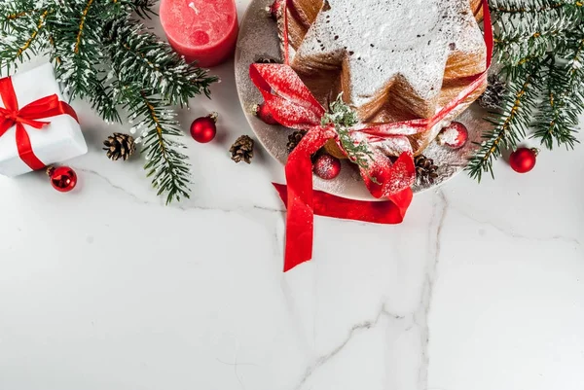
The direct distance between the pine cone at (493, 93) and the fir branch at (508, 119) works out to 3 centimetres.
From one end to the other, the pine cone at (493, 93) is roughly 3 centimetres.
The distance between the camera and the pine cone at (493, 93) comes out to 89 centimetres.
